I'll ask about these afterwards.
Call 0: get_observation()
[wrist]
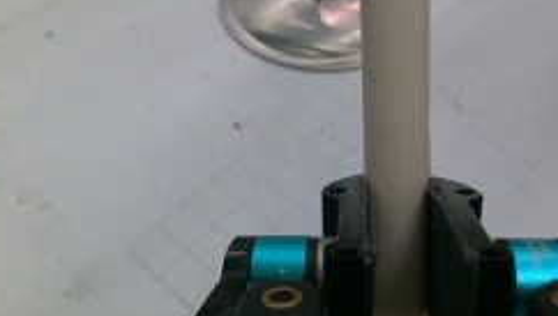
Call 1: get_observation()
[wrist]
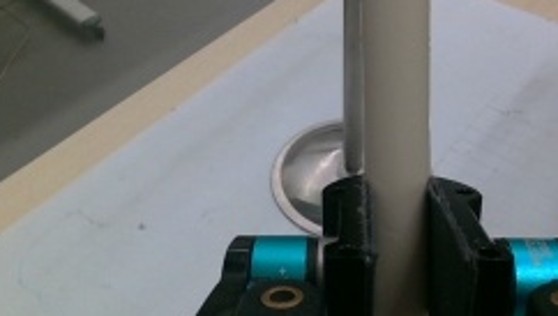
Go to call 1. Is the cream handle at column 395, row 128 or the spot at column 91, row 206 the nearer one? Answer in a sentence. Of the cream handle at column 395, row 128 and the spot at column 91, row 206, the shallower in depth is the cream handle at column 395, row 128.
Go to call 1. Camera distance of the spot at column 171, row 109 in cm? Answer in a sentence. The camera depth at the spot at column 171, row 109 is 55.0 cm.
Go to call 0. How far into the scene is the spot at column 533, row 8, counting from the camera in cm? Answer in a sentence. The camera sees the spot at column 533, row 8 at a depth of 39.5 cm.
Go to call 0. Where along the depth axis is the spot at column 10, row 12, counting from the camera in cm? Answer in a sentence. The estimated depth of the spot at column 10, row 12 from the camera is 38.8 cm.
